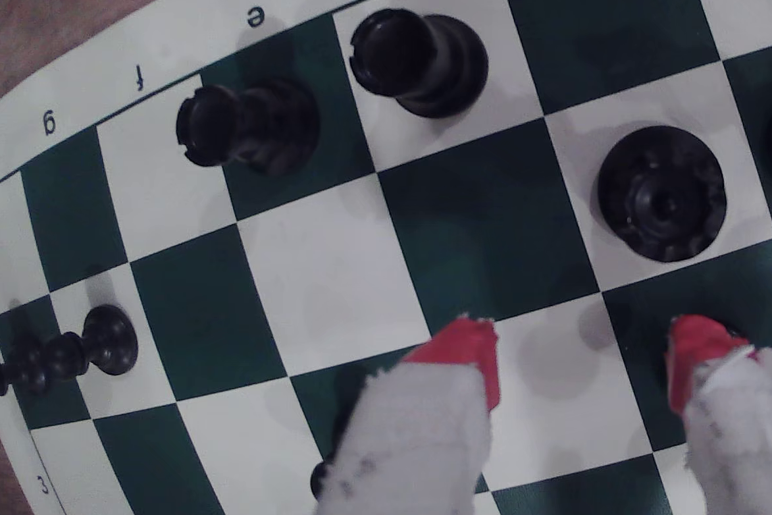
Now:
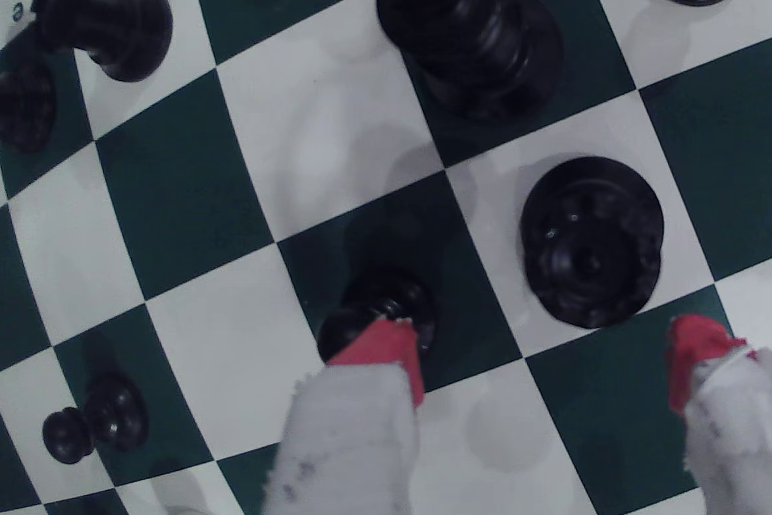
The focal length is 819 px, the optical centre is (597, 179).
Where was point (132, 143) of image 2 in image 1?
[431, 181]
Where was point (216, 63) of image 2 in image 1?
[544, 113]
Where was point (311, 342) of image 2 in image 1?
[625, 384]
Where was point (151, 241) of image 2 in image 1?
[449, 282]
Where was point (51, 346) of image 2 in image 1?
[289, 377]
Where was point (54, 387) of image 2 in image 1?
[286, 418]
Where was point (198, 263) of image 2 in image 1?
[507, 307]
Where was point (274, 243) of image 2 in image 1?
[598, 293]
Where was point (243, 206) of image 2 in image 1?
[568, 256]
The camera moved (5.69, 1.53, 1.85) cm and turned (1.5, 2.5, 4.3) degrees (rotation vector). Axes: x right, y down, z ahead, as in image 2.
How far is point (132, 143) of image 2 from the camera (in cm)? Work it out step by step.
In image 1: (431, 181)
Lens distortion: too large to triangulate
Depth by eye ≈ 14.5 cm
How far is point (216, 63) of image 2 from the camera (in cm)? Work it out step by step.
In image 1: (544, 113)
Lens distortion: too large to triangulate
Depth by eye ≈ 14.4 cm
